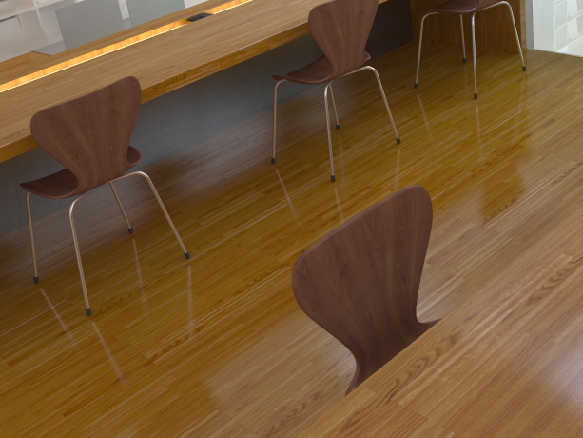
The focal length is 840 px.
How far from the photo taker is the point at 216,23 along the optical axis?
3.45 m

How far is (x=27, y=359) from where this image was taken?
2.61m

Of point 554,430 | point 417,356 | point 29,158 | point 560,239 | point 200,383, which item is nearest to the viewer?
point 554,430

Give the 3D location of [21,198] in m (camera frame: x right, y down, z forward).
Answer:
(-1.09, -0.08, 3.43)

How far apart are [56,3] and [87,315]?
15.8ft

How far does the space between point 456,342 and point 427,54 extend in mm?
3441

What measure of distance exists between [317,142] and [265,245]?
89 cm

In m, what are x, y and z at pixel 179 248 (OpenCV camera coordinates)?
(-0.41, 0.11, 3.08)

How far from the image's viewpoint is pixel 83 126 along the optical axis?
2588 millimetres

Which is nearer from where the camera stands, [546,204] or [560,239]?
[560,239]

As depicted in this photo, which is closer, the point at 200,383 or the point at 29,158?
the point at 200,383

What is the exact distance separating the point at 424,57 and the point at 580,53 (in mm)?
820

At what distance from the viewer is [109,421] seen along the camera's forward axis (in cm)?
228

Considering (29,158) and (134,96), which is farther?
(29,158)

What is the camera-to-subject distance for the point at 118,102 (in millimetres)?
2653

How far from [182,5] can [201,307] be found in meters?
3.81

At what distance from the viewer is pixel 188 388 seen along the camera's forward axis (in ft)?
7.73

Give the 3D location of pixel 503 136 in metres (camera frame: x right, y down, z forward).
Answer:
(0.89, -0.34, 3.49)

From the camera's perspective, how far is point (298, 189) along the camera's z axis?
3.35 meters

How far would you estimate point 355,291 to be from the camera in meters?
1.62

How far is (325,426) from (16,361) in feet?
5.36

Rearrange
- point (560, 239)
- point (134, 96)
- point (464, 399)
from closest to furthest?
point (464, 399) → point (560, 239) → point (134, 96)

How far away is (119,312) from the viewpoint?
2.76 meters
